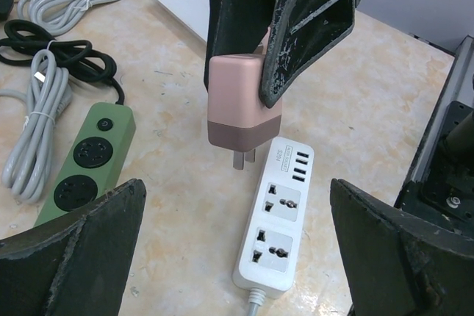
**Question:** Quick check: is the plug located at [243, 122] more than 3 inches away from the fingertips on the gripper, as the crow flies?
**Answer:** no

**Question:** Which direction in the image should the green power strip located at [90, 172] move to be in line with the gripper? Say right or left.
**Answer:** right

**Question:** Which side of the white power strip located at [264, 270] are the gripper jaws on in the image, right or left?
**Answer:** left

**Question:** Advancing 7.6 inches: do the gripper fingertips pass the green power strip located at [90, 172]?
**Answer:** yes

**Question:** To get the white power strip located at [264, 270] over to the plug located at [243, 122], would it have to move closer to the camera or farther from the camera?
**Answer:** closer

